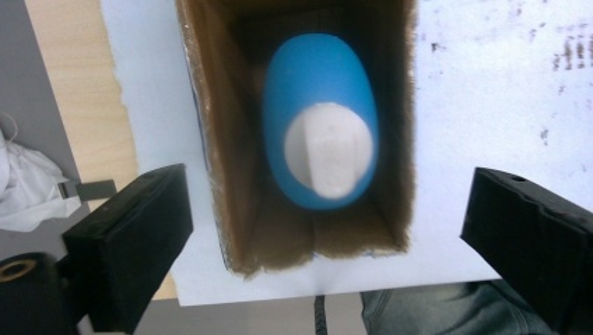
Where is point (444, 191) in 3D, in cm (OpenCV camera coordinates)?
(15.3, 2.5, 31.5)

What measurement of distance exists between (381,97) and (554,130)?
246 mm

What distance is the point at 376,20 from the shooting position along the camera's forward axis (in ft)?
0.546

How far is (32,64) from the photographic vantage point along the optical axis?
94.1cm

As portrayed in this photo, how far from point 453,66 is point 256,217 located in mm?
229

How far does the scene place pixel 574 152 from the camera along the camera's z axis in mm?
303

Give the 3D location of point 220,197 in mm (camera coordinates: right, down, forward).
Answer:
(-38, 15, 153)

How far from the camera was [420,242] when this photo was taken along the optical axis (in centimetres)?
33.0

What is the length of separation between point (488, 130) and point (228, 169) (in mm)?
266

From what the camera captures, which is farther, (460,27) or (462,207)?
(462,207)

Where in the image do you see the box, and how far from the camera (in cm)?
(231, 173), 16.7 cm

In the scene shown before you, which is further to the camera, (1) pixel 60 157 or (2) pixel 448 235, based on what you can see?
(1) pixel 60 157

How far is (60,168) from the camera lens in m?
1.022

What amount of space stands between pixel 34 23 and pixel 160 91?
0.143m

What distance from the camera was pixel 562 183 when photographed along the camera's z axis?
1.023ft

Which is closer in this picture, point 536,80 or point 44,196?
point 536,80

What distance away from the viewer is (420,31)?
275mm

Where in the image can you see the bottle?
[318, 98]

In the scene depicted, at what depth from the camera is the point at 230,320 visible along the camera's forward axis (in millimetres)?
1135
